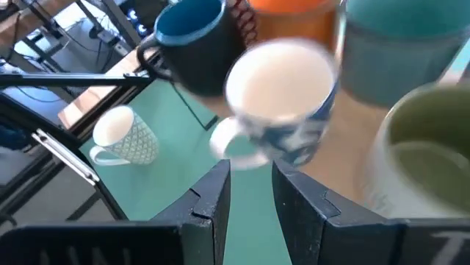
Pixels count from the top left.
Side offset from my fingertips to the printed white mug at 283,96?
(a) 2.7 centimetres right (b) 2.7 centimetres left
(a)
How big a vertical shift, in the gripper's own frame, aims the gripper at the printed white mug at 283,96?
1.8 centimetres up.
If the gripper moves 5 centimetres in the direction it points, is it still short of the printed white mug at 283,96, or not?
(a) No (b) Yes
(b)
